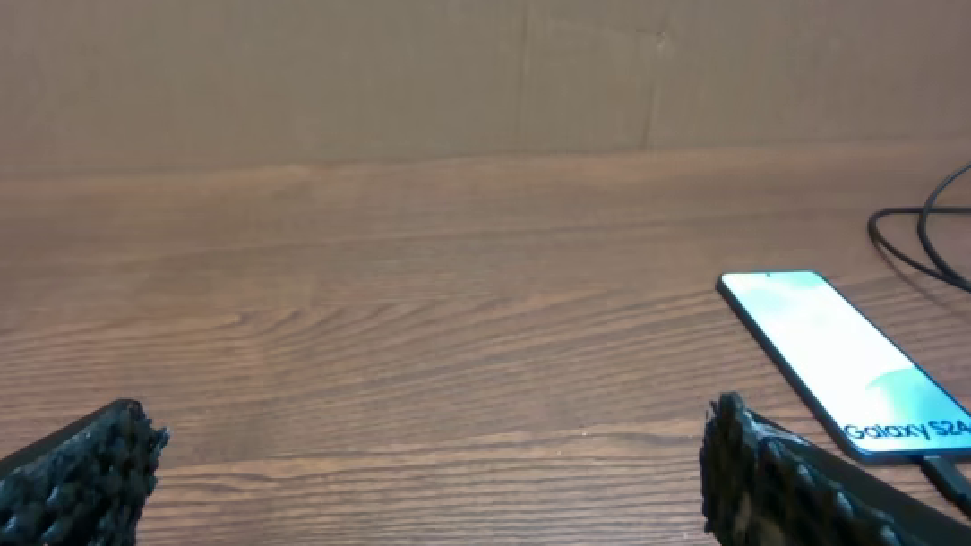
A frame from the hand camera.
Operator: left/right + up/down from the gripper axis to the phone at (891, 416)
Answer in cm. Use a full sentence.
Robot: The alignment correction needed for the phone at (891, 416) in the tool frame is 24.2 cm right and 15.3 cm down.
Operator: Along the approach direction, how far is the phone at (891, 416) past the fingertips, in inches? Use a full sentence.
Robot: The along-axis distance from the fingertips to the phone at (891, 416) works out to 6.3 in.
